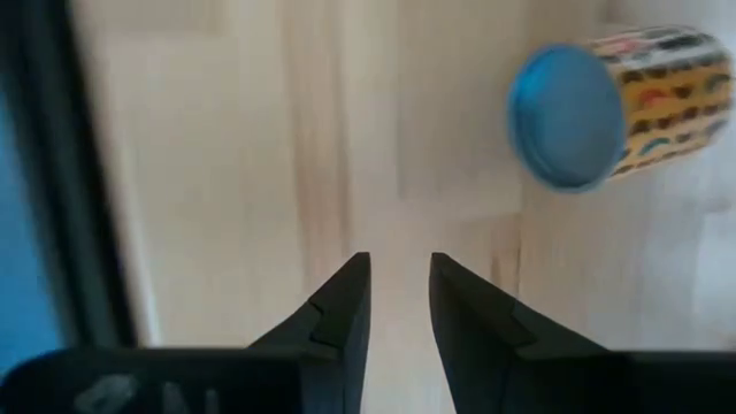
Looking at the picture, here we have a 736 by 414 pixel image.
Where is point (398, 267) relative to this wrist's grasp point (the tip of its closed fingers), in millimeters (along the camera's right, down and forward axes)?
(5, 12, 82)

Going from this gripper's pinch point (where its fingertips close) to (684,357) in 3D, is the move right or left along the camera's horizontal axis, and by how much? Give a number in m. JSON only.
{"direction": "right", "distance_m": 0.019}

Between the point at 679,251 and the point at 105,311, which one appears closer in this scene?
the point at 105,311

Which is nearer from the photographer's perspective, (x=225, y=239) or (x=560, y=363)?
(x=560, y=363)

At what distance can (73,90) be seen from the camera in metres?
0.139

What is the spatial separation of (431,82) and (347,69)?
0.041 m

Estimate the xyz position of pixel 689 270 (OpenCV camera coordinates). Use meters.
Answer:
(0.219, 0.044, 0.253)

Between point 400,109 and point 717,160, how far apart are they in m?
0.221

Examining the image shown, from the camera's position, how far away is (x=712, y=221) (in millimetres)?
250

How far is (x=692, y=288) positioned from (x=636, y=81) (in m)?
0.207

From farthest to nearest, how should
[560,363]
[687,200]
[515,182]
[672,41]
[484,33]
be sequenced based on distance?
1. [687,200]
2. [515,182]
3. [484,33]
4. [672,41]
5. [560,363]

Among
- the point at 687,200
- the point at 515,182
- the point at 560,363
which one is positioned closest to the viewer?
the point at 560,363

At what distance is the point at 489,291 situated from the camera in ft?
0.263

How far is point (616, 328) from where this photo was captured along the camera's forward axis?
0.244 meters

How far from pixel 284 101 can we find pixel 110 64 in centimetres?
6.6

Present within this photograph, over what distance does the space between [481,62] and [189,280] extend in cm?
17.1

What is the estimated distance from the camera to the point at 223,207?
0.534 feet

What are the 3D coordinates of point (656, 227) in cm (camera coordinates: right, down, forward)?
(18.4, 1.3, 23.7)

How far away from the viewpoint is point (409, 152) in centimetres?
18.1

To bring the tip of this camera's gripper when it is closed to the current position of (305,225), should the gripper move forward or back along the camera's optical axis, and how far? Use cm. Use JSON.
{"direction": "forward", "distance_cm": 6.5}

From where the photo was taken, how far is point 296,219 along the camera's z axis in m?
0.172

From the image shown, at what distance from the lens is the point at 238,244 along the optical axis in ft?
0.549

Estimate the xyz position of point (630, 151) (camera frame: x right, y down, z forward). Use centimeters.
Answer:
(9.8, -2.1, 13.8)

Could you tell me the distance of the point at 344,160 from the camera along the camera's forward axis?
0.568ft

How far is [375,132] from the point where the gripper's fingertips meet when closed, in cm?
8.5

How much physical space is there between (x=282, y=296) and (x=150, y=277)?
2.25 inches
